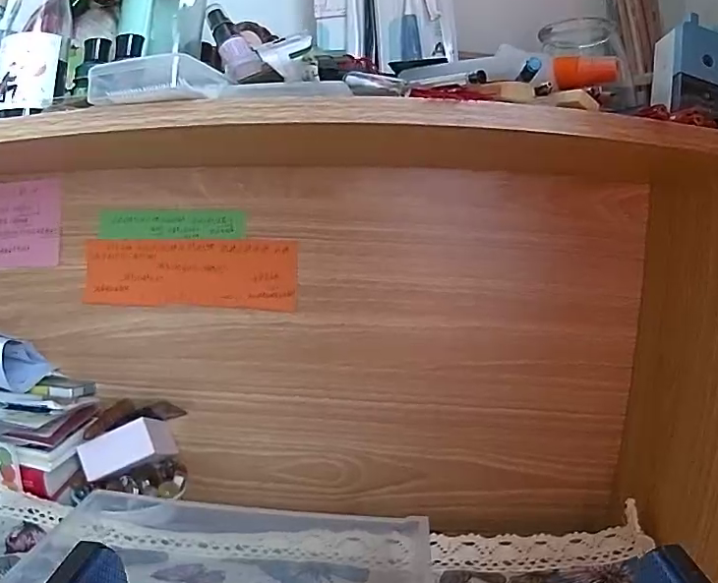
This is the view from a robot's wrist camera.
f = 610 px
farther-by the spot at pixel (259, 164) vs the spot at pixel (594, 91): 198 millimetres
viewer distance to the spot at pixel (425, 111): 304 millimetres
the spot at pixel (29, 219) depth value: 534 millimetres
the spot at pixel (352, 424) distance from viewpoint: 543 millimetres
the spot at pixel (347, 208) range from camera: 524 millimetres
